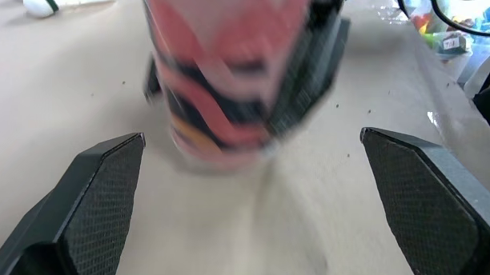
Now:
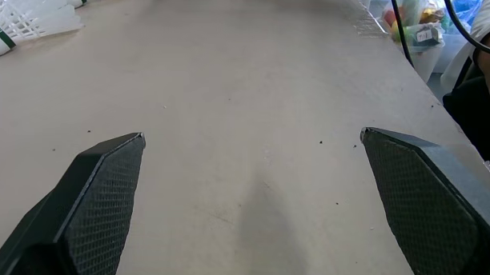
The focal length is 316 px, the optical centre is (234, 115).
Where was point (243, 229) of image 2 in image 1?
[261, 172]
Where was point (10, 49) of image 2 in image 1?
[53, 12]
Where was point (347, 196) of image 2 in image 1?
[359, 153]
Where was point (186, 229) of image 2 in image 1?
[210, 168]
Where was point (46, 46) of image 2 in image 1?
[85, 13]
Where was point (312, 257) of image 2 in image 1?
[323, 199]
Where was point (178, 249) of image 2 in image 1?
[202, 183]
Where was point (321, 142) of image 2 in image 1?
[338, 109]
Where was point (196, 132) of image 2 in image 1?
hidden
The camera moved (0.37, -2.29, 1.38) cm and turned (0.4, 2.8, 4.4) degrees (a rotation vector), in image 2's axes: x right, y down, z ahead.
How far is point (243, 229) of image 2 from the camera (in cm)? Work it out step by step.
Match in image 1: (261, 172)
Lens distortion: small
With the camera's turn undone = (261, 172) rotated by (-0.4, -2.8, -4.4) degrees = (250, 172)
Parallax in y = 172 - 229 = -57 px
Pixels from centre = 172 - 115 = 57 px
Depth = (focal length * move down - pixels from centre * move ahead) / parallax = (316 * (-2.29) - 57 * 1.38) / (-57) = (-723.64 - 78.66) / (-57) = -802.3 / (-57) = 14.1 cm
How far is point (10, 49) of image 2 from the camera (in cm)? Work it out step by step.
Match in image 1: (53, 12)
Lens distortion: small
With the camera's turn undone = (53, 12) rotated by (-0.4, -2.8, -4.4) degrees = (25, 27)
Parallax in y = 27 - 49 = -22 px
Pixels from centre = 27 - 115 = -88 px
Depth = (focal length * move down - pixels from centre * move ahead) / parallax = (316 * (-2.29) - (-88) * 1.38) / (-22) = (-723.64 - (-121.44)) / (-22) = -602.2 / (-22) = 27.4 cm
